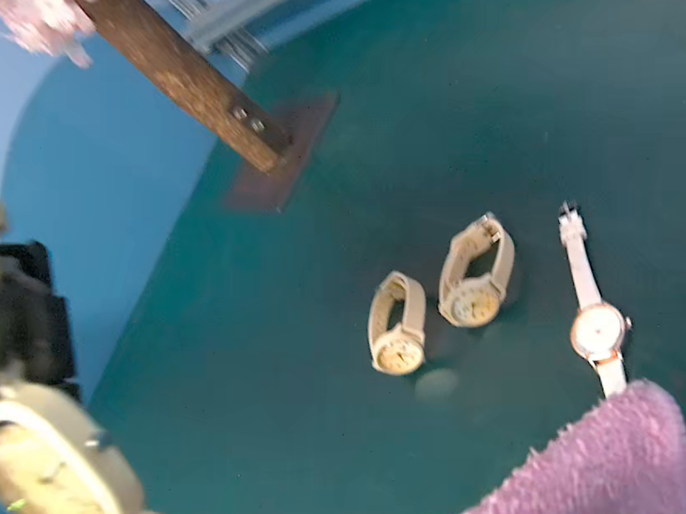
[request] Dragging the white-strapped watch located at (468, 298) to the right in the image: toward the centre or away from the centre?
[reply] away from the centre
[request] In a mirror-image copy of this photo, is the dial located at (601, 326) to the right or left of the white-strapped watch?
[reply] left
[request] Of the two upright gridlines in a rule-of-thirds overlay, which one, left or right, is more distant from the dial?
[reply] left
